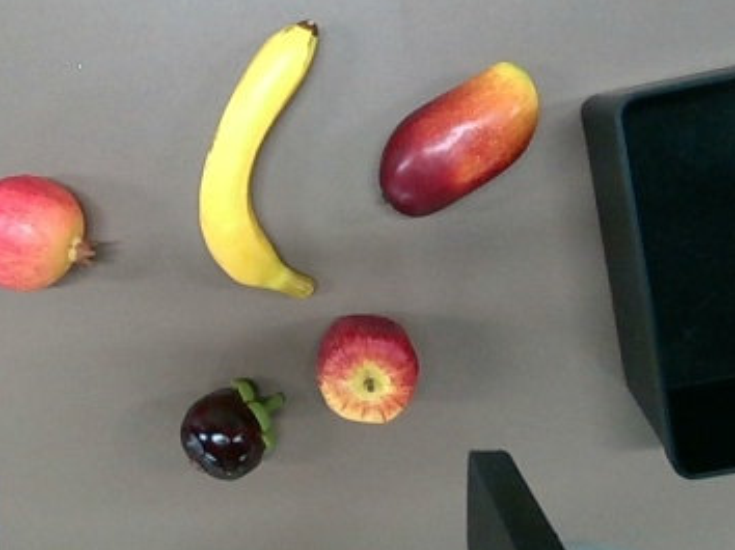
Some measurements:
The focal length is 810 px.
Query: To get the banana sliding away from the apple, which side of it do I hit, left or right, camera view?
Result: right
Query: Suppose the robot wants the banana dead centre in its view. Should it rotate the camera right or left?
Result: left
